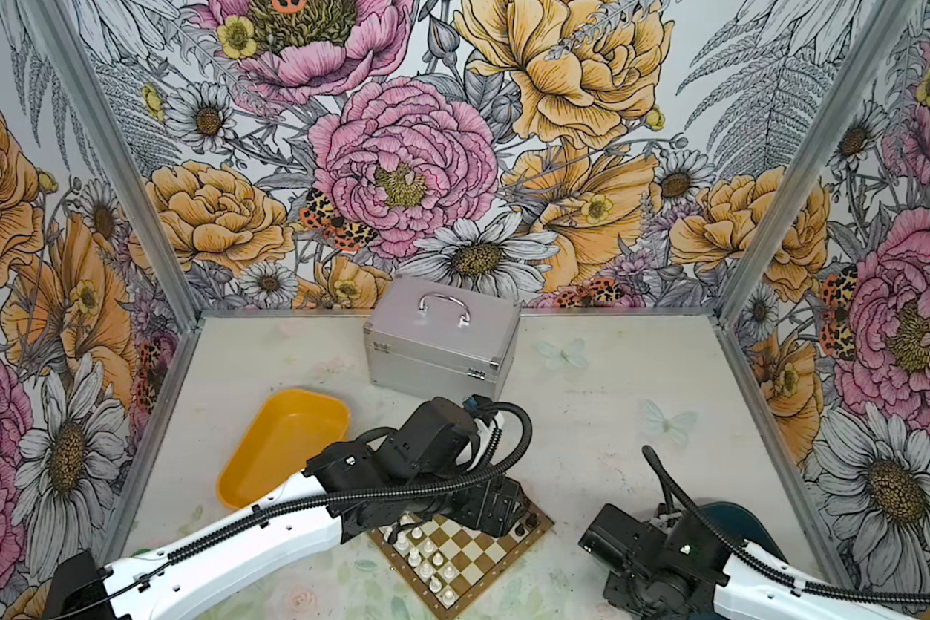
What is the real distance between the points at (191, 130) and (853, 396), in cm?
119.5
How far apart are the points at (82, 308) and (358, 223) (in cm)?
50.2
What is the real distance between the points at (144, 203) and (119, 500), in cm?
54.6
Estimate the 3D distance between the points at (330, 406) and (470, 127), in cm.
54.5
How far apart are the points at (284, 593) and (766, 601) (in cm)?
65.1
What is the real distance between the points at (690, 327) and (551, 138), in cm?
55.0
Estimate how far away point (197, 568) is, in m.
0.440
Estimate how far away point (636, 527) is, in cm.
63.2
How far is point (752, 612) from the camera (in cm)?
51.7
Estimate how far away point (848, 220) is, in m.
0.932
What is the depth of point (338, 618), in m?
0.833
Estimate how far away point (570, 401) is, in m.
1.099
